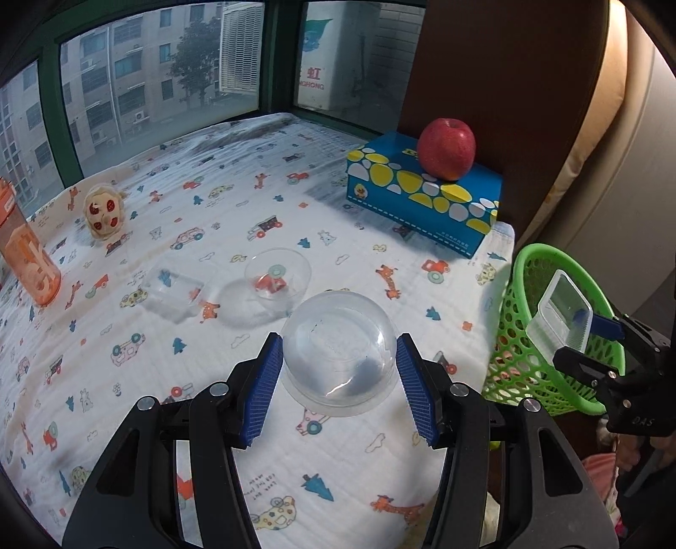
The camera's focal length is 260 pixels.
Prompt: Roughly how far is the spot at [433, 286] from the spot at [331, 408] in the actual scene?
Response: 224 mm

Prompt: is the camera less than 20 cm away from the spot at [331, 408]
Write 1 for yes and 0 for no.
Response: 1

